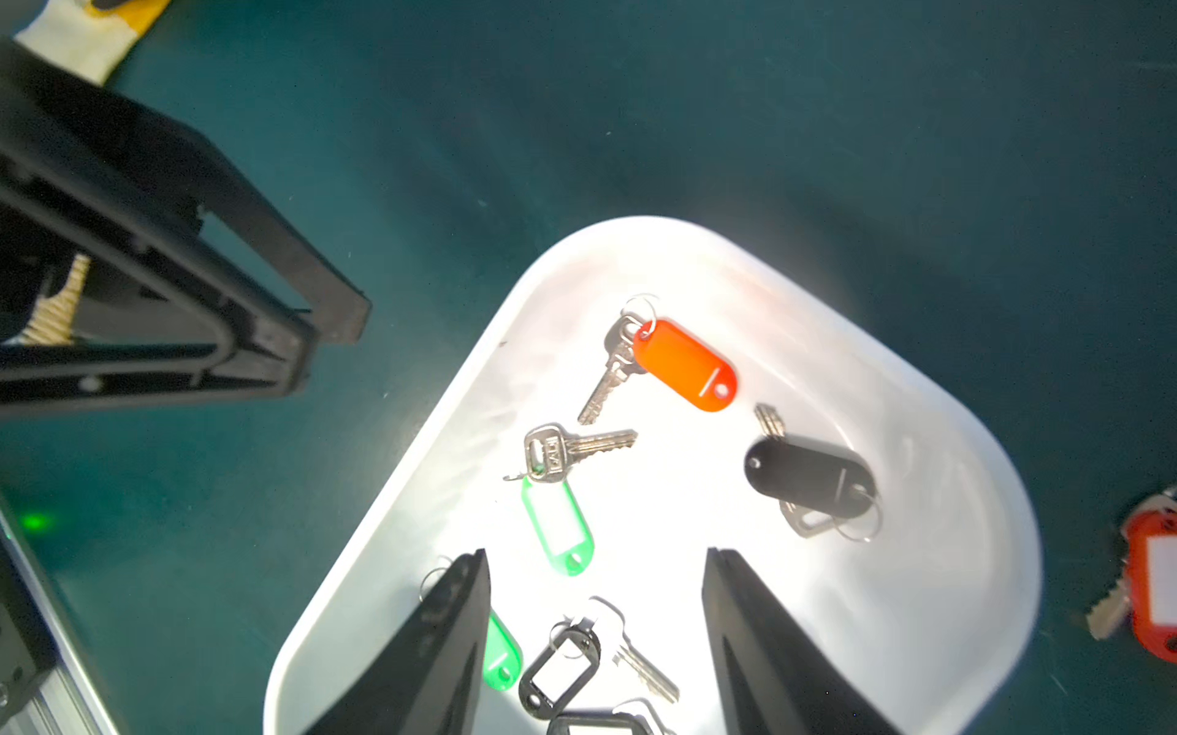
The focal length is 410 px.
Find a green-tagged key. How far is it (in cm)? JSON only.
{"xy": [558, 522], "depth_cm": 19.3}
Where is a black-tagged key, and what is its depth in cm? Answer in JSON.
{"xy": [808, 474], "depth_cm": 16.6}
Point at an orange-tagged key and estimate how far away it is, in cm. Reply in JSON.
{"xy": [688, 367], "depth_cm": 17.8}
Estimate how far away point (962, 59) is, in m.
0.166
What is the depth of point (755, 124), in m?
0.183
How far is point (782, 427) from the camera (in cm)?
17.3
